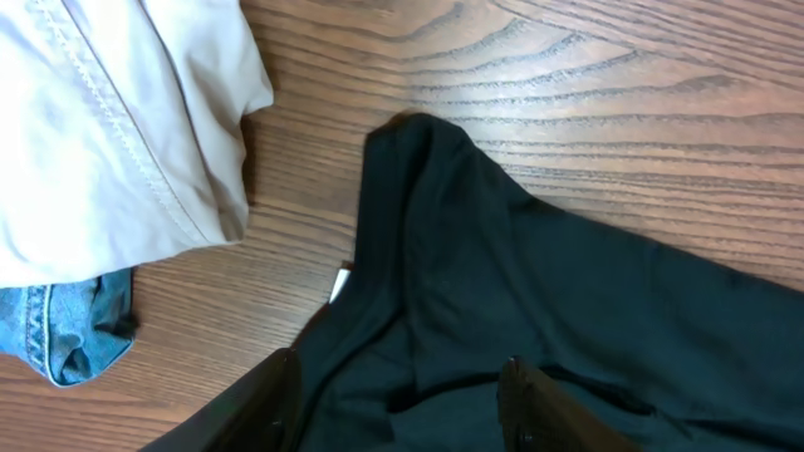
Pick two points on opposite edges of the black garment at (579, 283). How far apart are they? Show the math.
Actual span ≈ 25.3 cm
Edges: (347, 283), (769, 283)
Apparent span = 769 - 347 = 422 px
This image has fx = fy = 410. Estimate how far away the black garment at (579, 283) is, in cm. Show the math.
Distance = focal length × actual span / apparent span = 410 × 25.3 / 422 = 24.6 cm
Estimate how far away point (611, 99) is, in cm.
21.5
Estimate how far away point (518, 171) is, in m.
0.227
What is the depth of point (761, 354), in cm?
25.2
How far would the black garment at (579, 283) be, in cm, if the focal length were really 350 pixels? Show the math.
Distance = focal length × actual span / apparent span = 350 × 25.3 / 422 = 21.0 cm
